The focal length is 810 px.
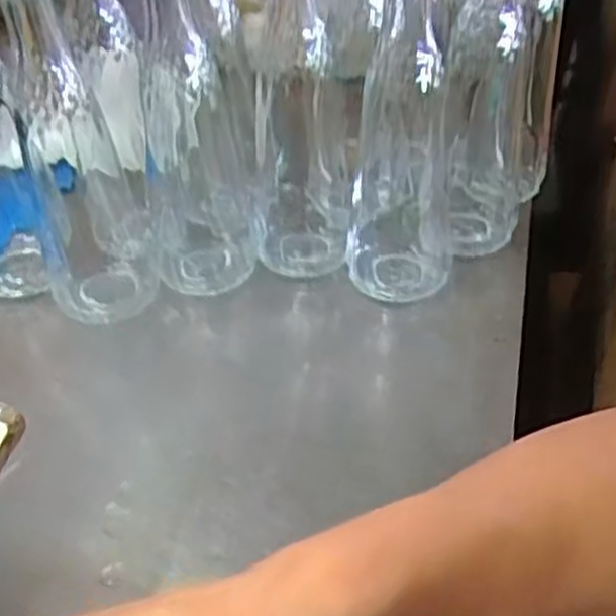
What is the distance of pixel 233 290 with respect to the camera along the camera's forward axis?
0.549 meters

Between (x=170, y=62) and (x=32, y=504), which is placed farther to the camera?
(x=170, y=62)

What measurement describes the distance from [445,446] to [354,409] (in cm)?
5.7

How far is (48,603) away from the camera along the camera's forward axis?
1.255 ft

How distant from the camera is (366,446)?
17.77 inches

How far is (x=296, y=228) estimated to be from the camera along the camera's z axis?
1.897 feet

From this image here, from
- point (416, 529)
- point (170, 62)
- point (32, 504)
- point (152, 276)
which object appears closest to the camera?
point (416, 529)

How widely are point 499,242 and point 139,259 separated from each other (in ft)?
0.821

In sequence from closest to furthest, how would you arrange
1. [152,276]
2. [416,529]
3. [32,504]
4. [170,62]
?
[416,529], [32,504], [170,62], [152,276]

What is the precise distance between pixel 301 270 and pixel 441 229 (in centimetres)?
10.1

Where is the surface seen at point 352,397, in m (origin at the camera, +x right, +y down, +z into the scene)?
(0.026, 0.053, 0.475)

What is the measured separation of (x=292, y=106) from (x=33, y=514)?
0.946 feet

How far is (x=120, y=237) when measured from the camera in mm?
545

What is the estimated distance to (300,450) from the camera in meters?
0.443

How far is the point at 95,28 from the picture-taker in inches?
19.91

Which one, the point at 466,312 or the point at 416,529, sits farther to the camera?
the point at 466,312

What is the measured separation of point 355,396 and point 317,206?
16.0 cm

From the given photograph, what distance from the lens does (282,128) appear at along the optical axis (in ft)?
1.767

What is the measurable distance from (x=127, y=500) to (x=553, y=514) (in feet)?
0.821

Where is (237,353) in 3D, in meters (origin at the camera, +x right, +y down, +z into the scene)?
(-0.043, 0.029, 0.502)

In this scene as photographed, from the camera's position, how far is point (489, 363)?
19.68 inches

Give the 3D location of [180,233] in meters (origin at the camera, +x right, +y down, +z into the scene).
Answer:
(-0.088, -0.050, 0.567)

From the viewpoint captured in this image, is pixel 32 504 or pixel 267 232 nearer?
pixel 32 504
